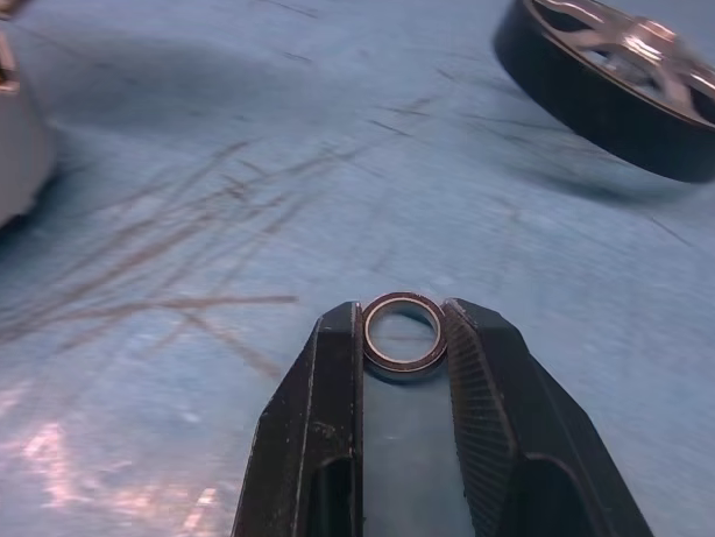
> hey which is further back, the spot at pixel (504, 282) or the spot at pixel (2, 457)
Looks like the spot at pixel (504, 282).
> How far apart are the spot at pixel (58, 79) and the spot at pixel (133, 486) in real space, point to point?
Somewhere around 16.3cm.
> How far is the spot at pixel (58, 79) from where the picture was taken?
The depth is 17.4cm.
> What's the camera's distance to the spot at pixel (529, 294)?
11.8cm or so.
> Where along the depth axis is the spot at pixel (133, 486), counting from the camera?
Depth: 8.6cm.
